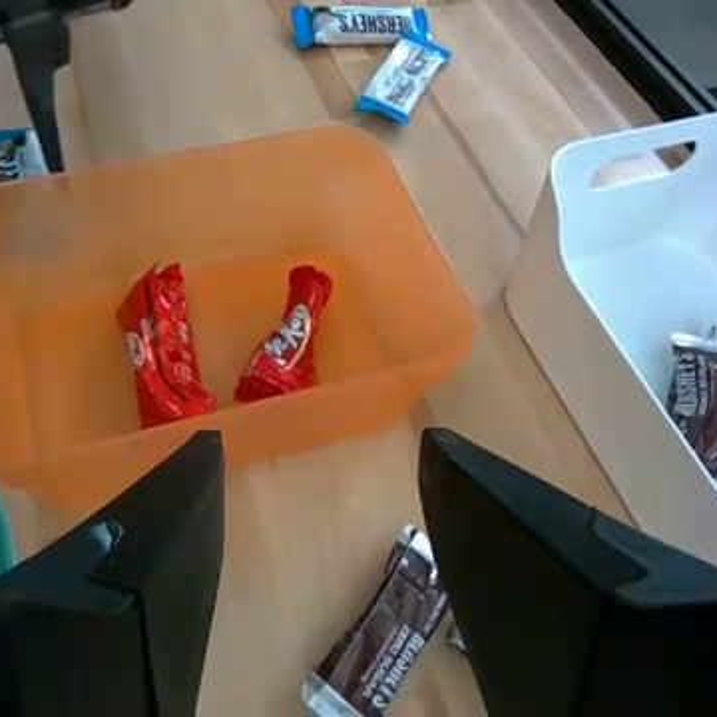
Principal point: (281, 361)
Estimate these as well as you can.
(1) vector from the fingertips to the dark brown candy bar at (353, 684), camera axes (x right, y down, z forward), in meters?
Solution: 0.015, 0.094, 0.111
